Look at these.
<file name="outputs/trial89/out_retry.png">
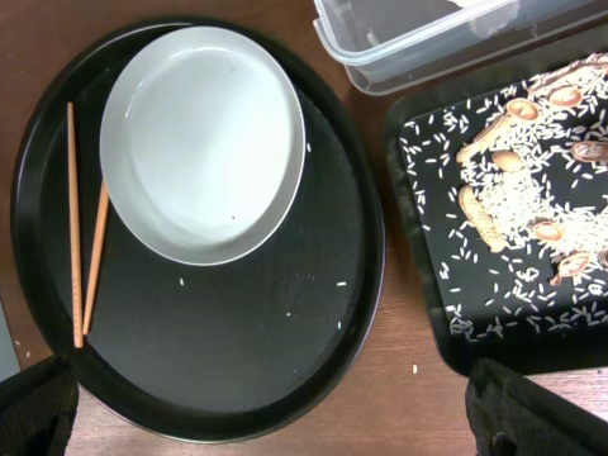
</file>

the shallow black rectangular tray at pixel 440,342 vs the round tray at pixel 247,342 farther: The round tray
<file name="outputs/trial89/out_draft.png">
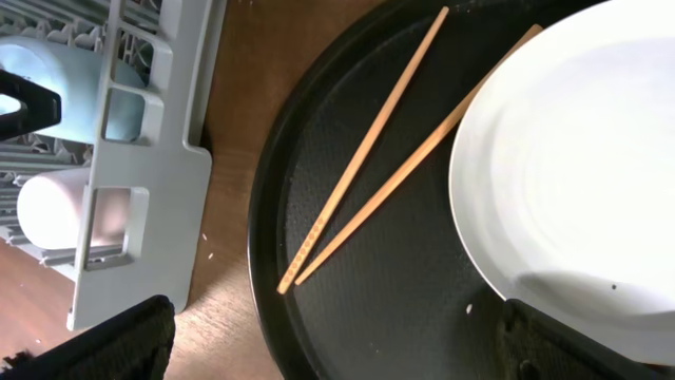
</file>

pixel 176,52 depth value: 10.3 inches
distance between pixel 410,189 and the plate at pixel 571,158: 3.8 inches
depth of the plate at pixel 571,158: 7.9 inches
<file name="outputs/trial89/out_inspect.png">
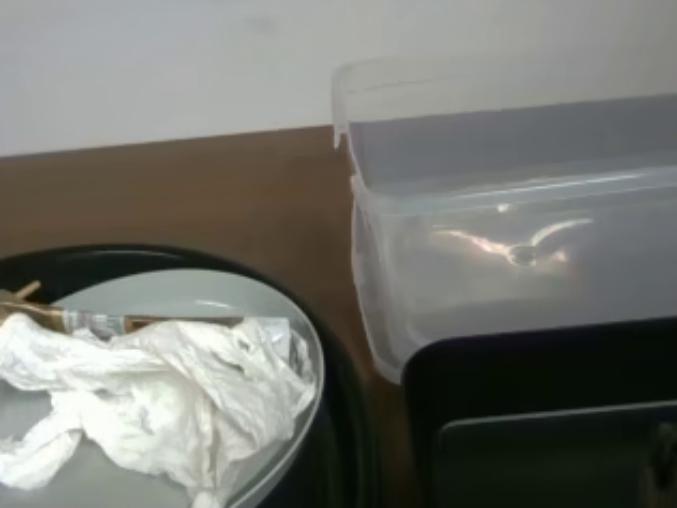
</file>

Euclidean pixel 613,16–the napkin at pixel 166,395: 18.4 inches
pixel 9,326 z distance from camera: 12.5 inches
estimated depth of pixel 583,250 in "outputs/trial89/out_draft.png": 7.8 inches
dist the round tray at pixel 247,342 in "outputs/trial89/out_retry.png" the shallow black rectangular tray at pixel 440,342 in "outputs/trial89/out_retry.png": 6.1 inches
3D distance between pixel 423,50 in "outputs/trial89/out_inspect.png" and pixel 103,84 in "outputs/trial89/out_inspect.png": 11.2 inches
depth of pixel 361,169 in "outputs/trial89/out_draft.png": 10.1 inches
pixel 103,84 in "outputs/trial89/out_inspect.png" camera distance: 23.8 inches
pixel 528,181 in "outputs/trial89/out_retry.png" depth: 11.1 inches
